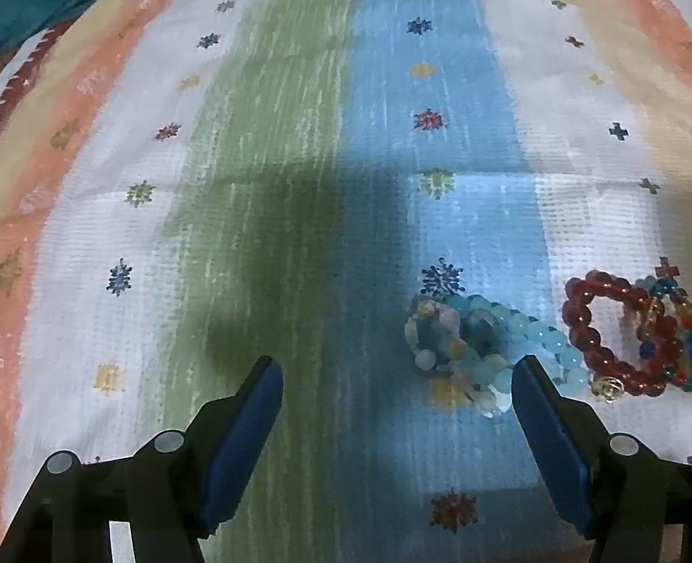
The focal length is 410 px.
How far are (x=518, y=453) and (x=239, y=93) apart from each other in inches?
11.47

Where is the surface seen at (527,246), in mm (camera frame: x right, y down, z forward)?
(97, -18, 204)

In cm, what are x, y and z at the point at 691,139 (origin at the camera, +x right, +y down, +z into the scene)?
(27.0, -11.1, 22.1)

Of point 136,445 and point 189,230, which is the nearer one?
point 136,445

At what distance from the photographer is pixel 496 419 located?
175mm

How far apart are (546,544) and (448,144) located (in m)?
0.23

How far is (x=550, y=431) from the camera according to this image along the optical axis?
0.275 feet

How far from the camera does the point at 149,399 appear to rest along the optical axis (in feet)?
0.62

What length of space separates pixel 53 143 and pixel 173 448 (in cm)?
34.1

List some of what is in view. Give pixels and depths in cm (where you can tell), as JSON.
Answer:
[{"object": "multicoloured bead bracelet", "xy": [678, 334]}, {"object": "striped cloth", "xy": [256, 154], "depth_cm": 24.7}, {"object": "pale blue bead bracelet", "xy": [459, 341]}, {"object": "red bead bracelet", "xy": [601, 331]}]

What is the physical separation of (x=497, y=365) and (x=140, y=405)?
0.18 m

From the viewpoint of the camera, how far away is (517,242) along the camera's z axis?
0.673ft

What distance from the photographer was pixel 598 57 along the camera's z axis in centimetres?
26.4

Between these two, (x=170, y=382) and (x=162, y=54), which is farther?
(x=162, y=54)

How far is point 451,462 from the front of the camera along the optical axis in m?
0.17

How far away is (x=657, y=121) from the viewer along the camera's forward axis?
0.23 meters

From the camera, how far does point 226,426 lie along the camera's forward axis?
8.9cm

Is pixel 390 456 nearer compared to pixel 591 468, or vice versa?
pixel 591 468
